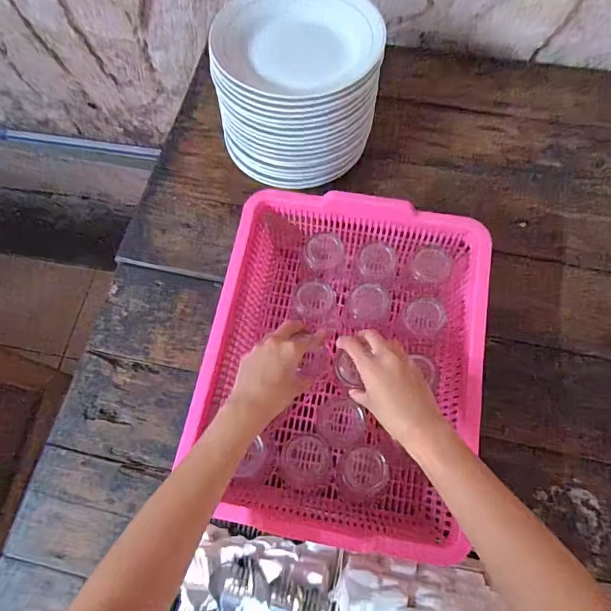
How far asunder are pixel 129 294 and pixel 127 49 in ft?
2.583

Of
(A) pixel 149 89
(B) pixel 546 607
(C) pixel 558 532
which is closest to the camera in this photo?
(B) pixel 546 607

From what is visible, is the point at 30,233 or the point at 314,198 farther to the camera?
the point at 30,233

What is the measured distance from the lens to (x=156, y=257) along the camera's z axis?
2.320ft

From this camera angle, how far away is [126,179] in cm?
171.7

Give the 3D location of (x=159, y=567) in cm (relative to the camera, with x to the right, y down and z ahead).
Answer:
(-11.0, 19.8, 34.2)

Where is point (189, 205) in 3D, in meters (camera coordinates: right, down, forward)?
(-0.192, -0.166, 0.753)

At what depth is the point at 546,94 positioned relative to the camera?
0.828 m

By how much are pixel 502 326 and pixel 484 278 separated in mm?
139

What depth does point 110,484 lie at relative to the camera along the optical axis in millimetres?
586

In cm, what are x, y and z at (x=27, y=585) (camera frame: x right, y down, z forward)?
(-33.8, 34.0, 55.1)

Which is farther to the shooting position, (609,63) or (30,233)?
(30,233)

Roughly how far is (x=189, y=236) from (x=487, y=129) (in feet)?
1.771

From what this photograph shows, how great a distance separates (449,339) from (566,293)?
0.769ft

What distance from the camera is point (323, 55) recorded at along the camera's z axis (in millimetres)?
624

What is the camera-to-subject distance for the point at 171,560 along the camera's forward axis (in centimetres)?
35.0

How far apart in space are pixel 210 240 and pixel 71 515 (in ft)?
1.394

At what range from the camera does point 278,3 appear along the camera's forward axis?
59.9 centimetres

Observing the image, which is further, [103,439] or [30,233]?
[30,233]

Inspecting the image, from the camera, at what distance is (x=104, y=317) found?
0.679m

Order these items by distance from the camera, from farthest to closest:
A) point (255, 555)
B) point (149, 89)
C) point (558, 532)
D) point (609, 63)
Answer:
point (149, 89)
point (609, 63)
point (558, 532)
point (255, 555)

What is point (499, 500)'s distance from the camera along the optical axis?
0.354 metres

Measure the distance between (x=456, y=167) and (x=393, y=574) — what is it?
0.616 metres
